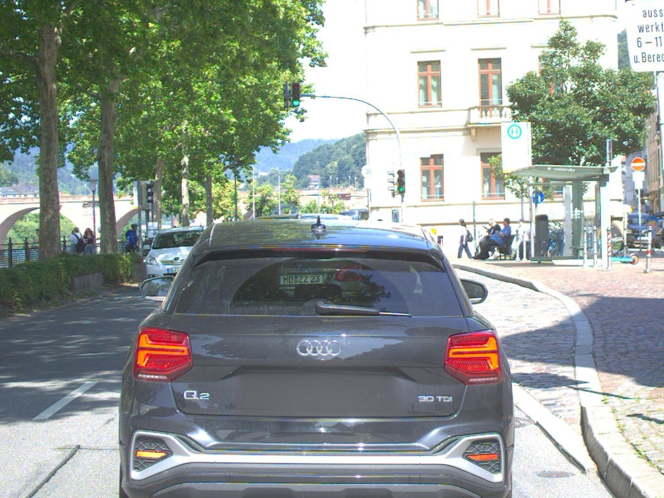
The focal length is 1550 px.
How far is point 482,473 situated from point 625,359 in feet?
28.9

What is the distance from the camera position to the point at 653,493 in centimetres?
779

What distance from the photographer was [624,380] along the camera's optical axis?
13.3 meters

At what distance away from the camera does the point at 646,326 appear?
18795 millimetres

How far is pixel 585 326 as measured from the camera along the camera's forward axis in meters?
19.7

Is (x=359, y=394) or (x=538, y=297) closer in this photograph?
(x=359, y=394)

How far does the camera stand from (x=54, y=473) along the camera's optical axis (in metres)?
9.17

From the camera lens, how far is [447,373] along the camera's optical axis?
21.0ft

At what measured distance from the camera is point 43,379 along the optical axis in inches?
594

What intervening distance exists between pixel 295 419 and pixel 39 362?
11684 millimetres

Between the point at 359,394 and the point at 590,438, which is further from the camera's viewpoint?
the point at 590,438

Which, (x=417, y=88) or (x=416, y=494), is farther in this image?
(x=417, y=88)

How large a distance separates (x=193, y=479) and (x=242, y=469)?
0.67 feet

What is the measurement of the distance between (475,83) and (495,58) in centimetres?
140

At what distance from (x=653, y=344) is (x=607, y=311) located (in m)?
5.50

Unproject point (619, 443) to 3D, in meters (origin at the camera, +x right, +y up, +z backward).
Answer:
(1.74, -1.17, -9.38)

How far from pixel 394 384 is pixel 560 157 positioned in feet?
124

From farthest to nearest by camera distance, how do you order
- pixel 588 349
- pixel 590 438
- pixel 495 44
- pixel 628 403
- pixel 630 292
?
pixel 495 44
pixel 630 292
pixel 588 349
pixel 628 403
pixel 590 438

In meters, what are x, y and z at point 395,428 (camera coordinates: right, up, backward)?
(0.26, -0.72, -6.28)

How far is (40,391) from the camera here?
14093 millimetres

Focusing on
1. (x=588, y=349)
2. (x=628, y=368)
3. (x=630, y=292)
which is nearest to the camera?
(x=628, y=368)

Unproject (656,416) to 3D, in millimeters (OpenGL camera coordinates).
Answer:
(2156, -1106, -10296)

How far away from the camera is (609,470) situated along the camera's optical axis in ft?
30.0
